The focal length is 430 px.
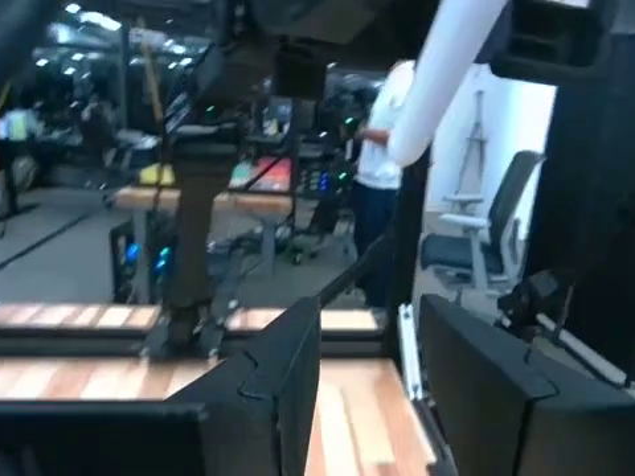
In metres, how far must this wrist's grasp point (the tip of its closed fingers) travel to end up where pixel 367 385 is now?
0.61

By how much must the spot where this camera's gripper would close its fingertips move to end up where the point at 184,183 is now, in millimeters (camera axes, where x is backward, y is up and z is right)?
(-418, 87, -176)

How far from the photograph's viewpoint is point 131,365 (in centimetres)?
69.6

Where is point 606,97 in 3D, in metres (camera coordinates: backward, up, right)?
(-2.165, 0.737, 1.511)

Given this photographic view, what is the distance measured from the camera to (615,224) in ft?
2.00

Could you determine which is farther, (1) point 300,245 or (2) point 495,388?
(1) point 300,245

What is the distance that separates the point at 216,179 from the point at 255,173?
1.80m

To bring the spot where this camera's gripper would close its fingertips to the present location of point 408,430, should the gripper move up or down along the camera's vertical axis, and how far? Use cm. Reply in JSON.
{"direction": "down", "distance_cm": 24.8}

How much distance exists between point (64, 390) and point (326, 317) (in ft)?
1.49

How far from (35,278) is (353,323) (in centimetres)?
289.2

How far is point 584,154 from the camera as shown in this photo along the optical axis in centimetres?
230.0

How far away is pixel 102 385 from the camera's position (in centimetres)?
64.1

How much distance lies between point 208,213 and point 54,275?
292.5cm

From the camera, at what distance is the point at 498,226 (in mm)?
2245

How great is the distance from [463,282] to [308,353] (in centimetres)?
230.4

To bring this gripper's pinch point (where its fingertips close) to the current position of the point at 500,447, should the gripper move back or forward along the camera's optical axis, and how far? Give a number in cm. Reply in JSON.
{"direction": "back", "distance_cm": 4.3}

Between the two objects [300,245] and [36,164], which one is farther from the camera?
[36,164]

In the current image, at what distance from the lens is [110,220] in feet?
14.10

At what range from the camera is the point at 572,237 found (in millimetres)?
2409

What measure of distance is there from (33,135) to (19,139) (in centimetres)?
18.0

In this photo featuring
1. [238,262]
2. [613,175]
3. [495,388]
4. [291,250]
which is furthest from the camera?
[291,250]

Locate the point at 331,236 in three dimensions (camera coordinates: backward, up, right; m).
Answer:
(-3.682, 0.015, 0.122)

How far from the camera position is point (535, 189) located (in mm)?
2677

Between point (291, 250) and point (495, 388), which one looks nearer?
point (495, 388)

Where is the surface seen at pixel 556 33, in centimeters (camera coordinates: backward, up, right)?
(-16.4, 8.1, 9.4)

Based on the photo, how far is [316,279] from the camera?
3.04m

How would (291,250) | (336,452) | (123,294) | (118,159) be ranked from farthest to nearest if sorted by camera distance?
(118,159) → (291,250) → (123,294) → (336,452)
